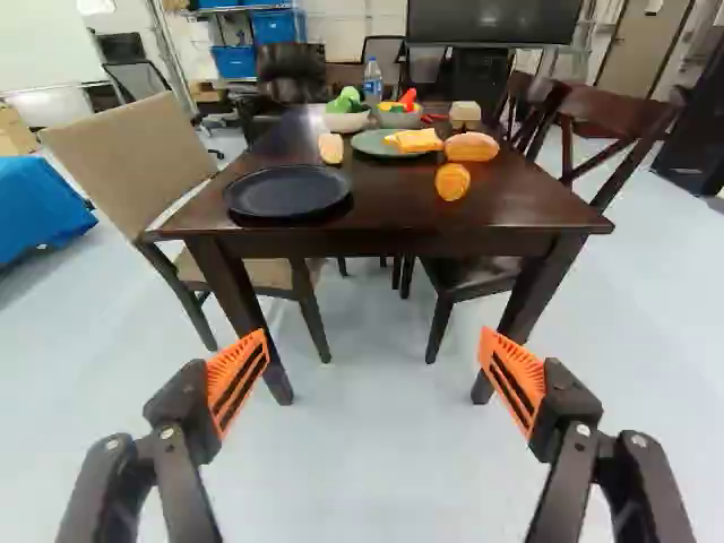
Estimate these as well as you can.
Taking depth into account, the green plate at (367, 145) and the croissant at (453, 181) are 14.2 in apart.
Of the oblong bun at (473, 147) and the croissant at (453, 181), the camera is closer to the croissant.
A gripper closing on the croissant at (453, 181) needs an opening of about 2.6 in.
Seen from the camera, of the empty plate at (290, 192) and the beige-backed armchair at (130, 153) the further one is the beige-backed armchair.
Of the pale block at (466, 112) and the green plate at (367, 145), the camera is closer to the green plate.
